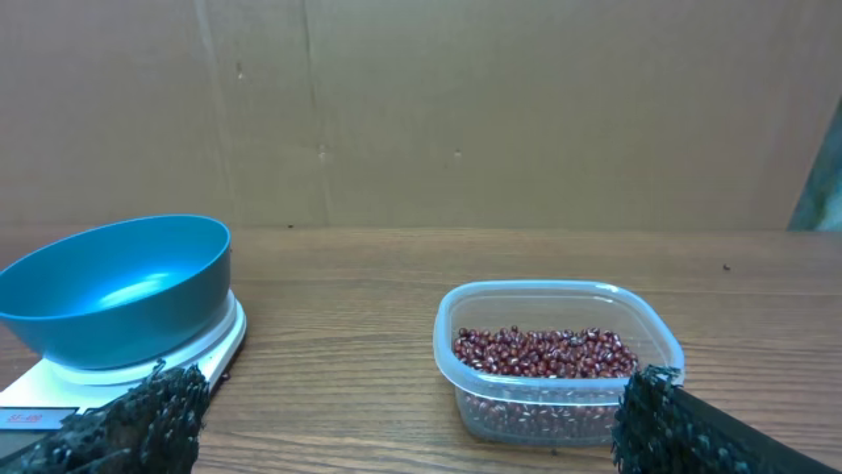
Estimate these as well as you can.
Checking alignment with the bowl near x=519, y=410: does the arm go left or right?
right
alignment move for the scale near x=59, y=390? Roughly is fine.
left: 27 cm and down: 17 cm
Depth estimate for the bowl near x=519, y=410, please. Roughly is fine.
26 cm
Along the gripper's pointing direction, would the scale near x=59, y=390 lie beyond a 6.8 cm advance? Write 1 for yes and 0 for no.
1
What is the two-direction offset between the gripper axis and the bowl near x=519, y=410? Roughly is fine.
right: 6 cm and down: 14 cm
